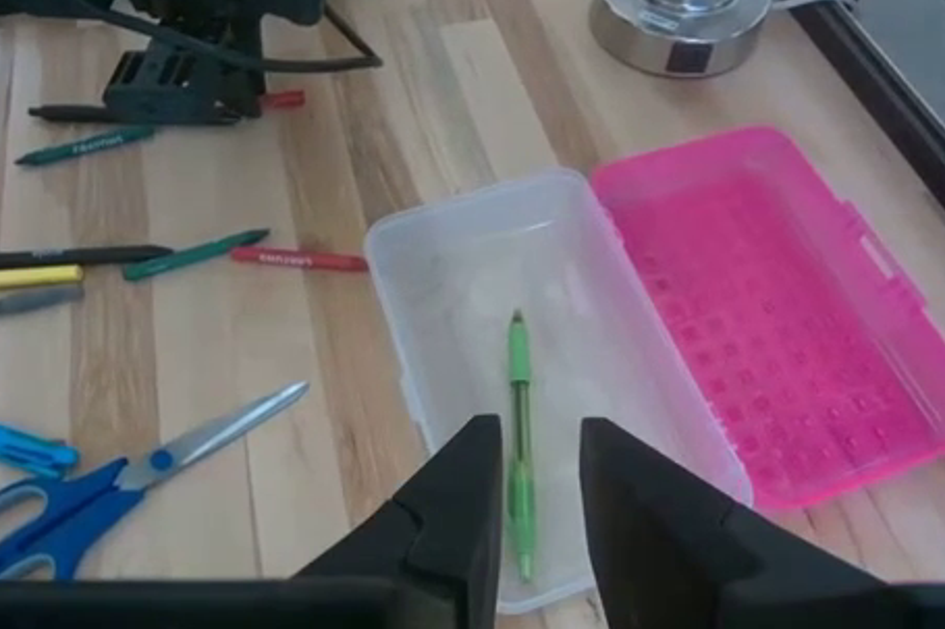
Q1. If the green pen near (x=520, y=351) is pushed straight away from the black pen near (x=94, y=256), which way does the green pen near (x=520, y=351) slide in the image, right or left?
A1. Right.

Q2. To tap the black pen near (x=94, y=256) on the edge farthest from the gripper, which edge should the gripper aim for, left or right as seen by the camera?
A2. Left.

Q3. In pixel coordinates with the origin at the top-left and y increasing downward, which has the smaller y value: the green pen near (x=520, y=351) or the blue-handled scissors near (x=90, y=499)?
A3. The green pen.

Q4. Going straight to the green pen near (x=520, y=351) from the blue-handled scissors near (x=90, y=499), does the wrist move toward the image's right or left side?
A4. Right.

